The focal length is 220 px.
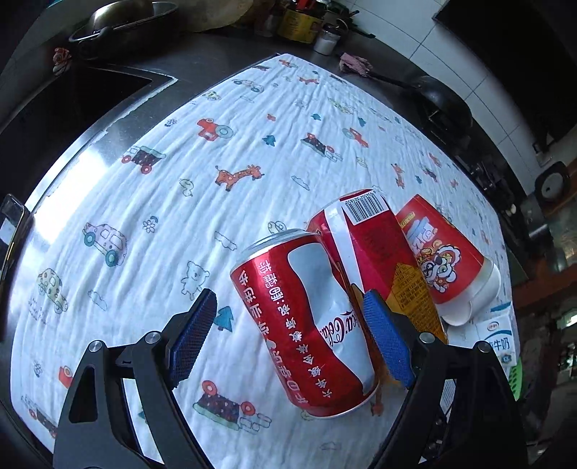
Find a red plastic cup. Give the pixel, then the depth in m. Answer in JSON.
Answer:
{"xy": [443, 260], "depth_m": 0.174}

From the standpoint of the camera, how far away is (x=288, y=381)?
10.2 cm

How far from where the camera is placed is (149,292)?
134 millimetres

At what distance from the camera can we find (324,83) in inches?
14.61

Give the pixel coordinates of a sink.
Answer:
[65, 105]

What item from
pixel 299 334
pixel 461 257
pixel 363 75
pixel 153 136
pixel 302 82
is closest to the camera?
pixel 299 334

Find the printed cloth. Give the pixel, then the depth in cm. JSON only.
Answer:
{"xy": [180, 201], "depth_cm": 17.3}

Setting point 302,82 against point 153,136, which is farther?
point 302,82

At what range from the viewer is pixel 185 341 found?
0.074m

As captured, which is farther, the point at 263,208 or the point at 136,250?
the point at 263,208

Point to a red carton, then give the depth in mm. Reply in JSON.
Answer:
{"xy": [379, 252], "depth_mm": 135}

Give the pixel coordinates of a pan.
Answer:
(133, 36)

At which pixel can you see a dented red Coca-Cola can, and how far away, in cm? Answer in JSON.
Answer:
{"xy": [309, 324], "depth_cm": 10.5}

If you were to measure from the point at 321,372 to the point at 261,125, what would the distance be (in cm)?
25.7

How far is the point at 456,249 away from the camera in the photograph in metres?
0.170

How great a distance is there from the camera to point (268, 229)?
19.1 cm

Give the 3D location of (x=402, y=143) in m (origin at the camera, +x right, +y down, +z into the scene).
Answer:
(0.216, -0.172, 0.366)

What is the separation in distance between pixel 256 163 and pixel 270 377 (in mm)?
194

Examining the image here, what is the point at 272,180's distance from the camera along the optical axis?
0.707ft

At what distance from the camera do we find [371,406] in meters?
0.146

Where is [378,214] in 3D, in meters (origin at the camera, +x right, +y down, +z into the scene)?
(0.061, -0.013, 0.147)

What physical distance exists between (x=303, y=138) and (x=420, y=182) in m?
0.214

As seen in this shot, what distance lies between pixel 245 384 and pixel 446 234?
21.6cm
